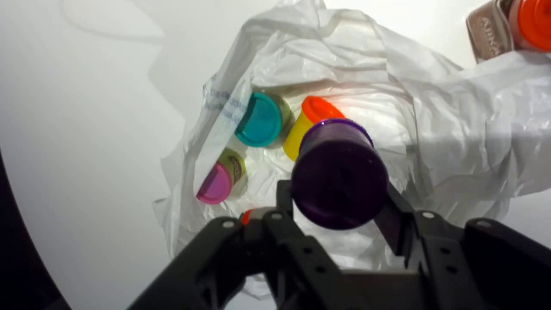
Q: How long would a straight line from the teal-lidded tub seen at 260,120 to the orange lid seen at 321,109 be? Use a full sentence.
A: From the teal-lidded tub seen at 260,120 to the orange lid seen at 321,109 it is 5.9 centimetres.
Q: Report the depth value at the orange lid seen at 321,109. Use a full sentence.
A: The depth at the orange lid seen at 321,109 is 30.2 centimetres.
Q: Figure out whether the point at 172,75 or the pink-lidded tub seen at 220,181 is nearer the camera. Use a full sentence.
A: In this photo, of the pink-lidded tub seen at 220,181 and the point at 172,75, the one closer to the camera is the pink-lidded tub seen at 220,181.
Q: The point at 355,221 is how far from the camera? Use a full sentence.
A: Looking through the camera, the point at 355,221 is about 14.7 centimetres away.
